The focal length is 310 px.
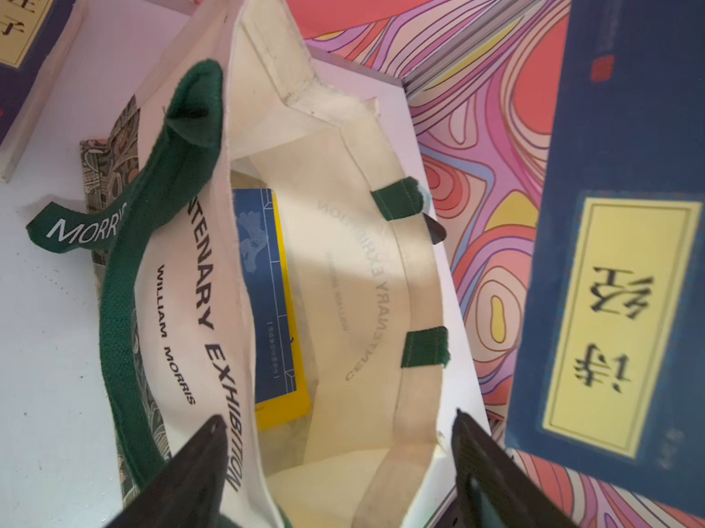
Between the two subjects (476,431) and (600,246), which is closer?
(476,431)

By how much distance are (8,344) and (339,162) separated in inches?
11.21

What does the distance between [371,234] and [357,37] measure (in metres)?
0.41

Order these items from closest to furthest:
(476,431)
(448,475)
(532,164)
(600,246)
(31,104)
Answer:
(476,431) < (600,246) < (31,104) < (448,475) < (532,164)

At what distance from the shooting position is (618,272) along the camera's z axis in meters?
0.12

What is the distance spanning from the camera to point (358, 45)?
0.55 metres

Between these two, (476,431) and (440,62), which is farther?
(440,62)

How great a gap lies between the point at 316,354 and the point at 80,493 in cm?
21.1

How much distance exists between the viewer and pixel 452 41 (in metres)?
0.61

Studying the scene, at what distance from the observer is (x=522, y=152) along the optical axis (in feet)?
1.90

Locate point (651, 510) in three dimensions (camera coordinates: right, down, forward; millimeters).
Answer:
(491, 382, 539)

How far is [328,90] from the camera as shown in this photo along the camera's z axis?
0.633 ft

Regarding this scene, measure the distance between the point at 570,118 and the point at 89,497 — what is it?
37.3cm

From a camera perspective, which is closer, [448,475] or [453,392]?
[448,475]

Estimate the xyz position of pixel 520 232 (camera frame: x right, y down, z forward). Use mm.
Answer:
(319, -57, 606)

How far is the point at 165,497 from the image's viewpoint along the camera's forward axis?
0.06 meters

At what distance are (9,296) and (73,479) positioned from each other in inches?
5.43

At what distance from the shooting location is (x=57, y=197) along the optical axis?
244 millimetres

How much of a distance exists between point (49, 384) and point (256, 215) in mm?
209

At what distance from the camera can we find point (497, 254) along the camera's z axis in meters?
0.64

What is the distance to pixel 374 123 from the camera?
0.24 meters

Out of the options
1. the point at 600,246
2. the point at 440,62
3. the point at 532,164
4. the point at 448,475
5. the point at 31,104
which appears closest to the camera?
the point at 600,246

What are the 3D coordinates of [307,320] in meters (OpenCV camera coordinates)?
(-0.050, 0.058, 0.338)
